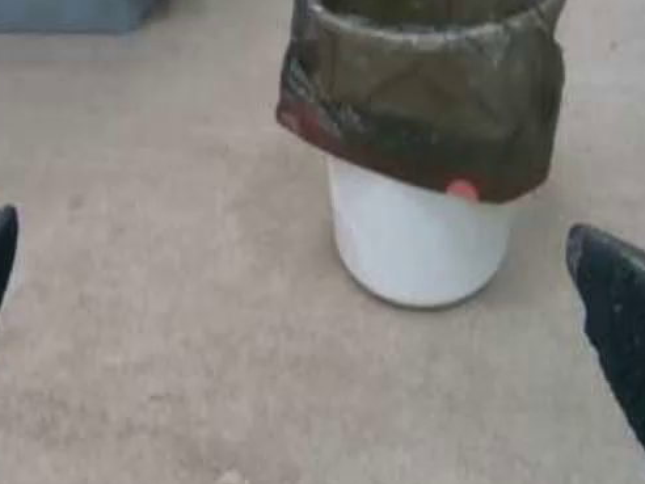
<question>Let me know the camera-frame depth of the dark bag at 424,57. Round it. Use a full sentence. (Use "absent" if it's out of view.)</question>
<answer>From the lens, the dark bag at 424,57 is about 22 inches away.</answer>
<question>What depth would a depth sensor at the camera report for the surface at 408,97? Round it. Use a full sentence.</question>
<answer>From the viewpoint of this photo, the surface at 408,97 is 23 inches away.</answer>
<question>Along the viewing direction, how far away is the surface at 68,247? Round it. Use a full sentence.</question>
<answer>The distance between the lens and the surface at 68,247 is 32 inches.</answer>
